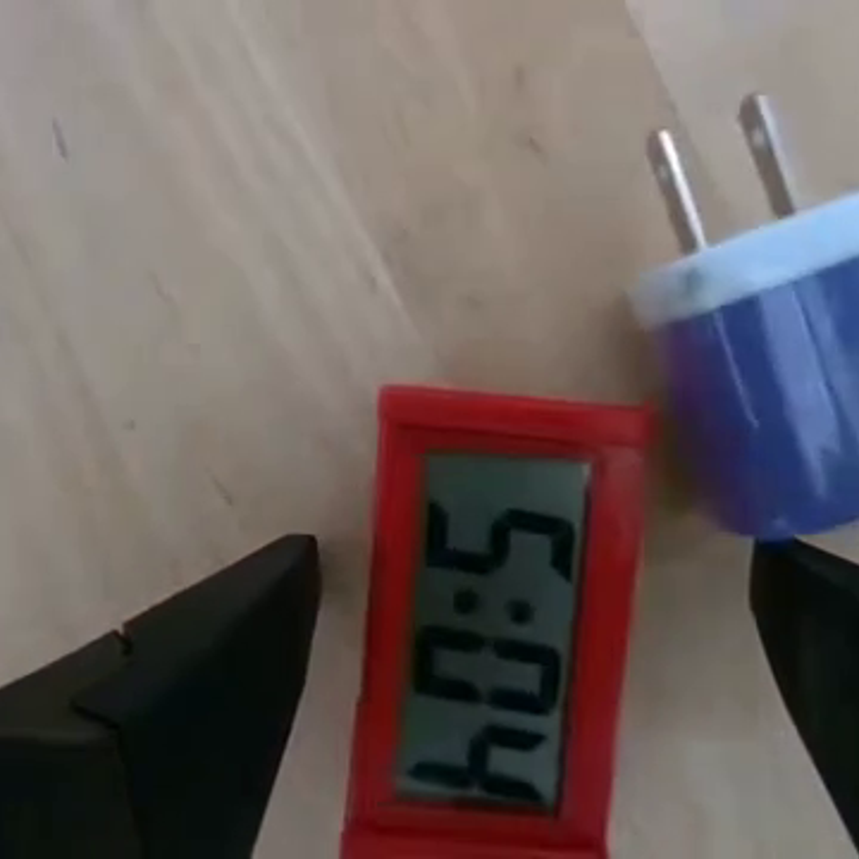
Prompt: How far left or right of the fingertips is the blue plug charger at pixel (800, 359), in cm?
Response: Right: 2.8 centimeters.

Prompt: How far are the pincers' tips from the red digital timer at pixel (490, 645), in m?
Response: ~0.014 meters.

